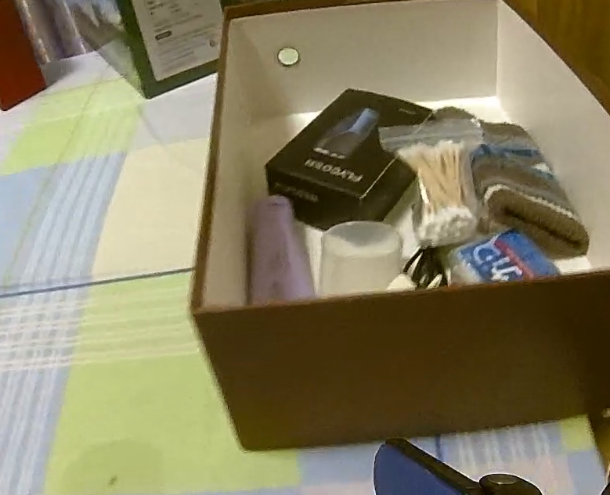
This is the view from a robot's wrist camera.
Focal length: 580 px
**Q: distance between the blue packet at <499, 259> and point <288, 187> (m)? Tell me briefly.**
Approximately 0.150 m.

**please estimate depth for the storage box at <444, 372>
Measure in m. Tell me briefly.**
Its depth is about 0.248 m.

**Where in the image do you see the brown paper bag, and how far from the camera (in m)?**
No brown paper bag in view, so I can't say.

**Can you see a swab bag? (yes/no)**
Yes

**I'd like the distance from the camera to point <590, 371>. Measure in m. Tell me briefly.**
Maybe 0.257 m.

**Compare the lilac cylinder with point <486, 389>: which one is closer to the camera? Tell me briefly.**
Point <486, 389> is closer.

